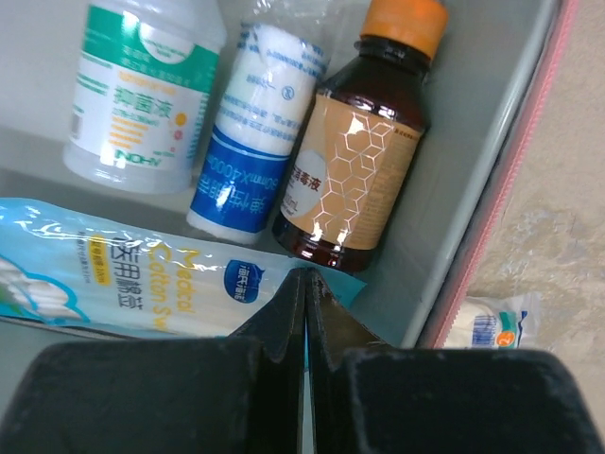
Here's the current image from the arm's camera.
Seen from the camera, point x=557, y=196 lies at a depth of 19.1 cm.
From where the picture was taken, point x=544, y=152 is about 18.3 cm away.
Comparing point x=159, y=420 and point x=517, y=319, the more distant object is point x=517, y=319.
